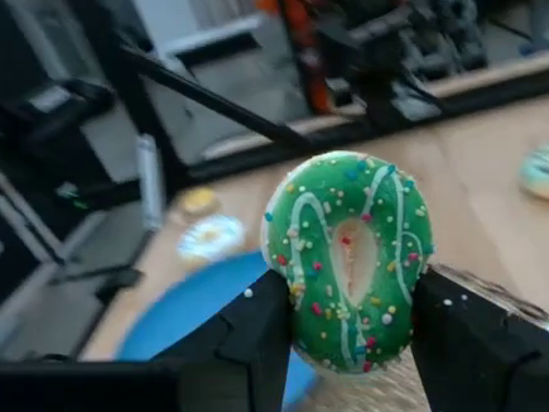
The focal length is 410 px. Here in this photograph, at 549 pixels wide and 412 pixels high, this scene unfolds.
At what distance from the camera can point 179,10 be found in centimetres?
358.7

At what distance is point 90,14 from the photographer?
1.926 ft

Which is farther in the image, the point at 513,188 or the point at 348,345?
the point at 513,188

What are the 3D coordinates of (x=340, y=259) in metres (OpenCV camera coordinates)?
(0.015, 0.012, 0.090)

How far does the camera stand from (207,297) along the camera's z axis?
15.95 inches

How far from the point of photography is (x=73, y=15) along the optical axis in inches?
23.15

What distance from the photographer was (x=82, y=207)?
78.5 cm

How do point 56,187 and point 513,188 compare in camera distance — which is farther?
point 56,187

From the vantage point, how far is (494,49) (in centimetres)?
306.3

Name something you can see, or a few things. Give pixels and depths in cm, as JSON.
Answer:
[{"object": "green donut", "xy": [347, 262], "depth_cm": 9.0}]

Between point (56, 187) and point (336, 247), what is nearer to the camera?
point (336, 247)

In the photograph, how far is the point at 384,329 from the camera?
0.087 meters

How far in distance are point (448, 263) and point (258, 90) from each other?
3248mm

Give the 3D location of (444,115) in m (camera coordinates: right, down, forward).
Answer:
(0.258, -0.136, 0.601)

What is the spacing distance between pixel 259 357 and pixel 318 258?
3.0 centimetres

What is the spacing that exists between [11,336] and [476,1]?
2949mm

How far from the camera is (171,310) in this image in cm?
39.8

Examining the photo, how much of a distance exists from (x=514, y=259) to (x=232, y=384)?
0.355m
